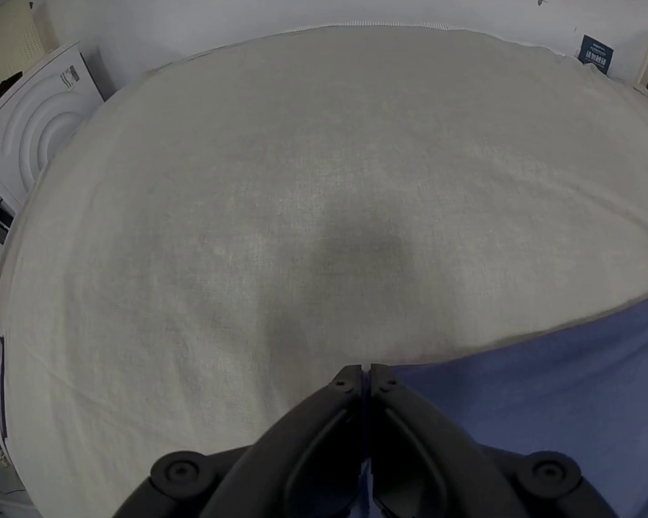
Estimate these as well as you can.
Along the viewing direction, how far away is the surface at [227, 340]? Don't use digits.
ten centimetres
Is the distance from the camera to the surface at [332, 71] smaller than the distance from the camera to the surface at [412, 145]?
no
Depth estimate for the surface at [578, 272], please. Don't use digits.
eleven centimetres
In this picture, how far from the camera is the surface at [238, 404]? Don't use digits.
nine centimetres
what depth is the surface at [222, 88] at
Don't use digits.
seventeen centimetres
Estimate how far from the lens the surface at [567, 168] is. Don't use digits.
fifteen centimetres
